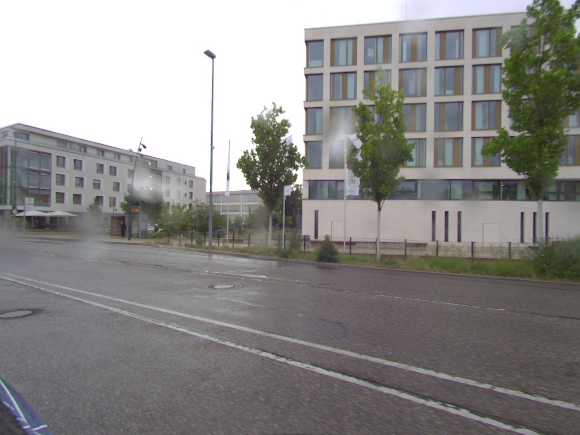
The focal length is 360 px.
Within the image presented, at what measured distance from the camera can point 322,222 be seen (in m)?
35.1

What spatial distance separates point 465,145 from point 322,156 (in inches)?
517

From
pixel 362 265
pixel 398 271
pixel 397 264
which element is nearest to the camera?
pixel 398 271

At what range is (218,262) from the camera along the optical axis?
537 inches

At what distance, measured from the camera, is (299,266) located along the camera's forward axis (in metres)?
12.6

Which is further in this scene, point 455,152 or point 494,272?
point 455,152

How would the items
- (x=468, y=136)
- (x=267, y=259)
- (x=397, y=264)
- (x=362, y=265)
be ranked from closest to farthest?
(x=397, y=264) < (x=362, y=265) < (x=267, y=259) < (x=468, y=136)

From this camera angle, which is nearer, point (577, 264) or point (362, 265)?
point (577, 264)

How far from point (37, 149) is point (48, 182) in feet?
18.0

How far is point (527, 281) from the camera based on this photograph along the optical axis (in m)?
8.42

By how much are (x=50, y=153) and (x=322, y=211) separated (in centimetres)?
5090

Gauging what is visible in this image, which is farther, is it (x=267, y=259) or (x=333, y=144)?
(x=333, y=144)

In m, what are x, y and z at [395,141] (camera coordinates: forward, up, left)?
(12.07, 2.46, -3.56)

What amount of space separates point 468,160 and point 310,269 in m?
27.2

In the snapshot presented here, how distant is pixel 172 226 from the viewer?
129ft

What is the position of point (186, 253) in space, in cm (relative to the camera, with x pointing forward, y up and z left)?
(1864, -178, 526)

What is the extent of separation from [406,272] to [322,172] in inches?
1014

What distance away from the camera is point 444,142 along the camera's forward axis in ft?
110

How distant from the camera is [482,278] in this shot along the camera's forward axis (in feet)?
29.6

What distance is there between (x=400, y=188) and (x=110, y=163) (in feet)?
236

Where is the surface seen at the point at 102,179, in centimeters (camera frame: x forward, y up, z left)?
(7036, 710, 3612)

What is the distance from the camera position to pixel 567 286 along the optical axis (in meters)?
7.91

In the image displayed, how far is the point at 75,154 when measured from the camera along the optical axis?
65.1 m
